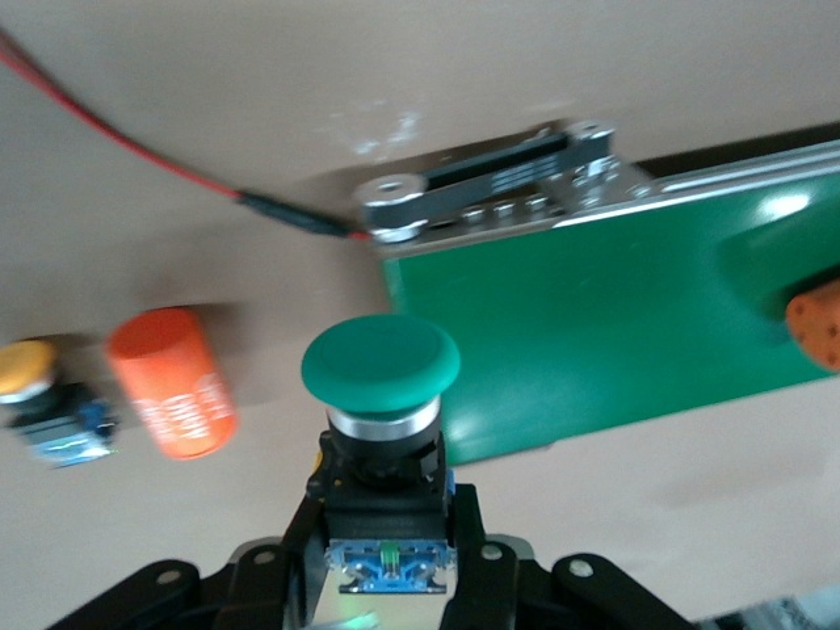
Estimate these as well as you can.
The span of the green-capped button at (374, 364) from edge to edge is 0.039 m.
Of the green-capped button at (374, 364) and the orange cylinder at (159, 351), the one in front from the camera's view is the green-capped button.
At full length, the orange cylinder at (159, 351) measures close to 0.090 m.
